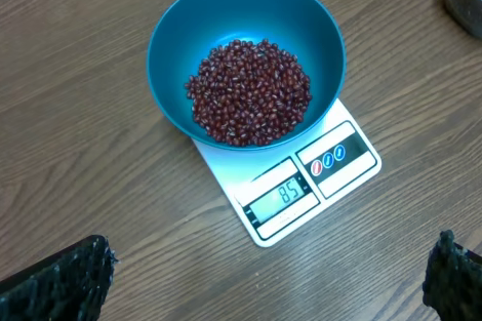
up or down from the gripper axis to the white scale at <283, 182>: down
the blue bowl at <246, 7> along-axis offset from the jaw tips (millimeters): 287
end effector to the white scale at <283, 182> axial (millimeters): 207
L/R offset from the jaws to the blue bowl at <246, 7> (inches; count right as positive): -1
